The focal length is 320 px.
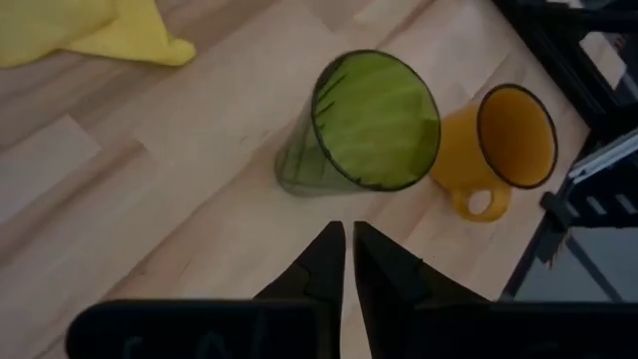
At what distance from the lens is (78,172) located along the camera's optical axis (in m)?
0.271

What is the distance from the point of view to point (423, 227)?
38.7cm

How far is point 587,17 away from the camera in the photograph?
0.442 meters

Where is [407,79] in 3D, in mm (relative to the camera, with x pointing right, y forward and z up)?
(57, 215, 69)

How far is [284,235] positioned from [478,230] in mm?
260

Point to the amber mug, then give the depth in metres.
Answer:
[503,140], 0.379 metres

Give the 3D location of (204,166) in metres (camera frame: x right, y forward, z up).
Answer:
(-0.111, 0.309, 0.016)

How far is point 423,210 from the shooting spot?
0.391 meters

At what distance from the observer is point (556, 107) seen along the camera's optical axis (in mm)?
518

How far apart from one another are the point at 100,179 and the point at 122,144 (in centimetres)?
3.5

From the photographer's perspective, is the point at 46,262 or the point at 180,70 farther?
the point at 180,70

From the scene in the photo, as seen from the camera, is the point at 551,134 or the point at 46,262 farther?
the point at 551,134

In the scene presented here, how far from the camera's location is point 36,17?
0.822 feet

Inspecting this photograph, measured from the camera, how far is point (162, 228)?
0.943 ft

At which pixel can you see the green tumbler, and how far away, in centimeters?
(360, 126), 26.8 centimeters

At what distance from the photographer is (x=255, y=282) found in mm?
309

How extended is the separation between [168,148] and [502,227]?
421mm

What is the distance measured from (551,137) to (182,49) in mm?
388

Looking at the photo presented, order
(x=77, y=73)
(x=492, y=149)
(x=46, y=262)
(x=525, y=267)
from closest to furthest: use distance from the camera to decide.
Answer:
(x=46, y=262) → (x=77, y=73) → (x=492, y=149) → (x=525, y=267)
